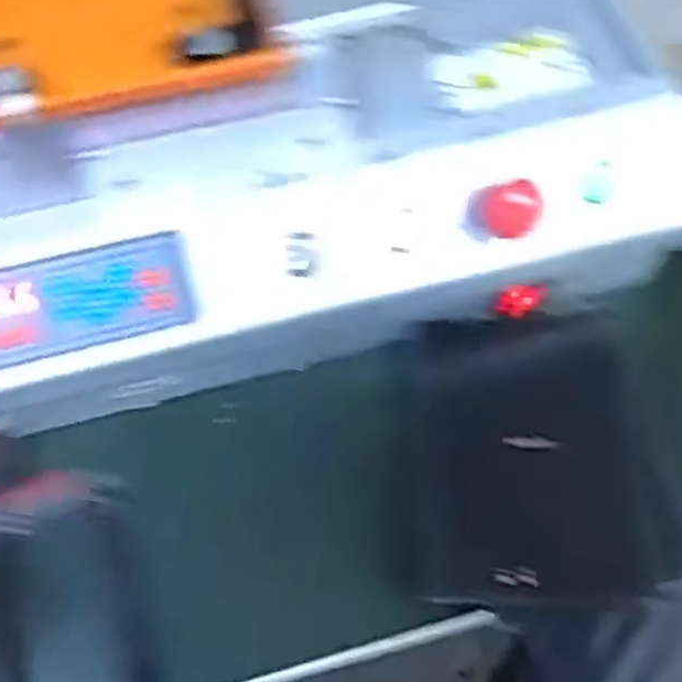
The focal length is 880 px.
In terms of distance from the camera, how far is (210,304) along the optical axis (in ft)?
1.32

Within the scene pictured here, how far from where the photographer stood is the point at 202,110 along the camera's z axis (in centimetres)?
38.4

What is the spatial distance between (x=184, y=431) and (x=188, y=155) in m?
0.16

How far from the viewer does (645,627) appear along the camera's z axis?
1.774ft

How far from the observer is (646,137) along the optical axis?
43.2 cm

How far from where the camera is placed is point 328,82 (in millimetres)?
393

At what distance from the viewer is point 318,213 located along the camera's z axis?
0.41m

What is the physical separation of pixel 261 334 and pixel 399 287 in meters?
0.07

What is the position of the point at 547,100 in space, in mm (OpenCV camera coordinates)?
(100, -116, 430)

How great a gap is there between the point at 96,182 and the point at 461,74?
18.5cm

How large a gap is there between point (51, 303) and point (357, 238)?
142mm

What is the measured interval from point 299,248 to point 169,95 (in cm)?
8.8

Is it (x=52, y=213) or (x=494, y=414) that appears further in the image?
(x=494, y=414)

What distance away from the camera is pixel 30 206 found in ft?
1.27

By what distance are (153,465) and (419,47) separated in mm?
257

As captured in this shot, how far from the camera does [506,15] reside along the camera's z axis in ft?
1.52

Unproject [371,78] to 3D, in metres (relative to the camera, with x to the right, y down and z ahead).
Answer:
(0.015, -0.126, 0.426)

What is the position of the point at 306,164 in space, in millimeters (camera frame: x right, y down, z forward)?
(-16, -80, 401)

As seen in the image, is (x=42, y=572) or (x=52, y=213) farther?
(x=42, y=572)

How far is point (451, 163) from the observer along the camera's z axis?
417 mm
